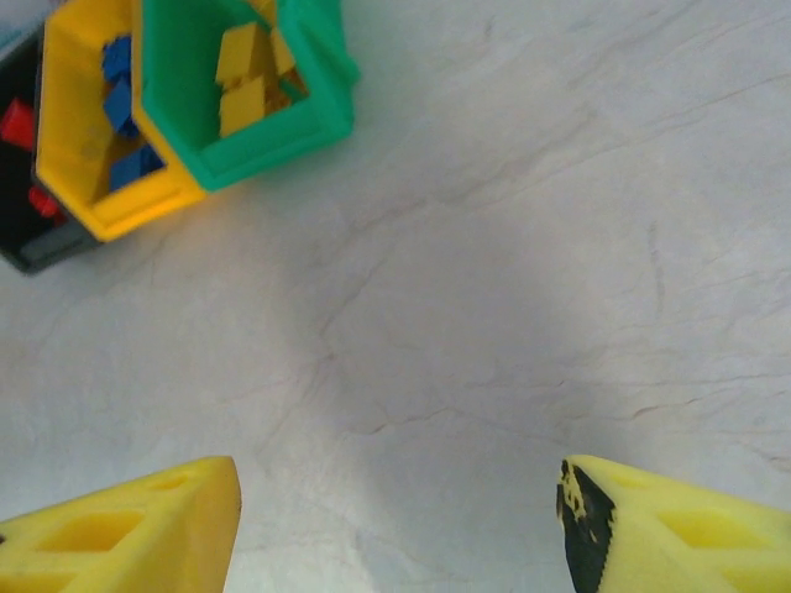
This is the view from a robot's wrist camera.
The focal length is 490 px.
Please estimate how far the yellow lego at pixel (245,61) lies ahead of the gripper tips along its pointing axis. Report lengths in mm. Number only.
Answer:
302
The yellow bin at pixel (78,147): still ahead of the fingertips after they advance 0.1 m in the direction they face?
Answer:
Yes.
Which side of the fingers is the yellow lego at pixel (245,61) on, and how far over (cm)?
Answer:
left: 10.2
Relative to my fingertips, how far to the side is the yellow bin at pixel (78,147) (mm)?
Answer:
left: 251
